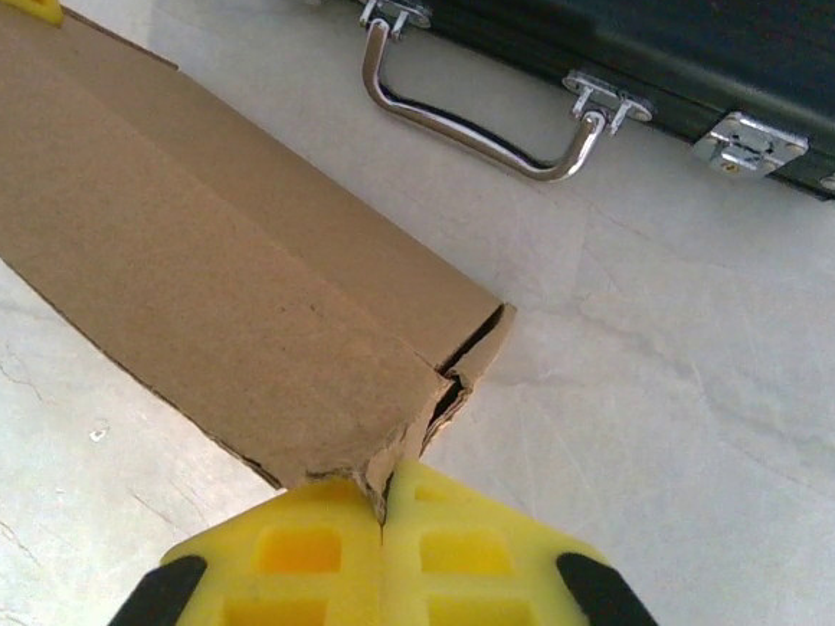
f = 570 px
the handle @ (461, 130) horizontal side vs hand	right
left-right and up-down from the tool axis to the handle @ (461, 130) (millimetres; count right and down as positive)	(37, -24)
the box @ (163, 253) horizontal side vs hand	left
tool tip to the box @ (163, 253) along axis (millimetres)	31
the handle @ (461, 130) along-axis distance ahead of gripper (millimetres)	179
